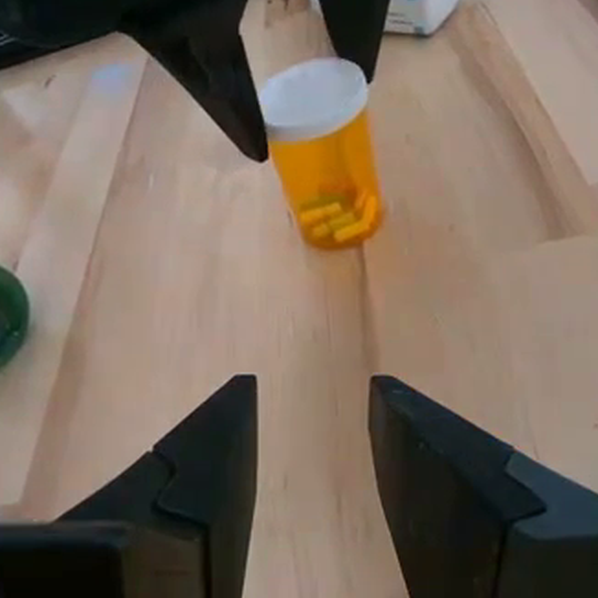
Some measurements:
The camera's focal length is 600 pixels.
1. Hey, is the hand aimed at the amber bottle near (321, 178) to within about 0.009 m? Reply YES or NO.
NO
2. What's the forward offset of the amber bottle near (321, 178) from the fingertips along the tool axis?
Estimated 5.2 in.
